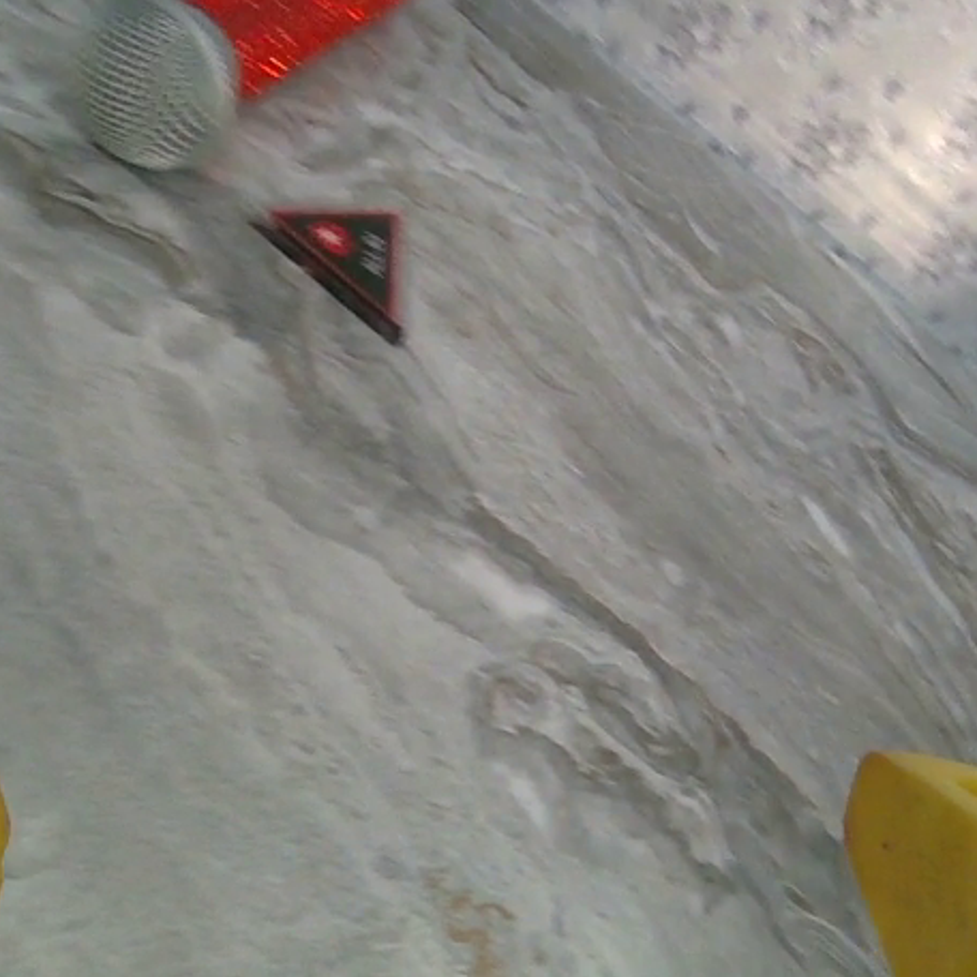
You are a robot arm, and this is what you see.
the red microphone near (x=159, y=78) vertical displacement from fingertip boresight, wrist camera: up: 75 millimetres
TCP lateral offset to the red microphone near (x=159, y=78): left: 79 millimetres
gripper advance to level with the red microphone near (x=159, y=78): 210 millimetres
